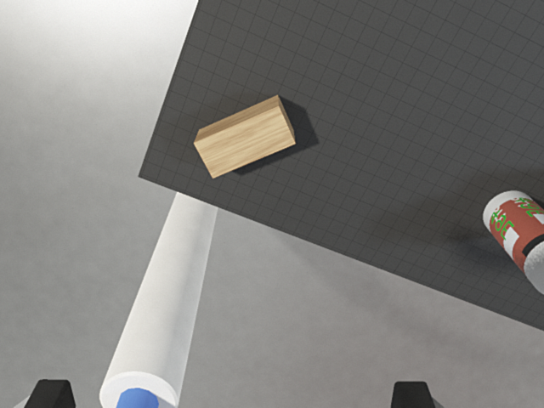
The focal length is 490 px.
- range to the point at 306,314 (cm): 153
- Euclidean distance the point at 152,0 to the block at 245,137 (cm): 86
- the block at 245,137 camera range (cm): 40
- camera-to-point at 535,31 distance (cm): 40
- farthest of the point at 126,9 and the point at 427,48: point at 126,9
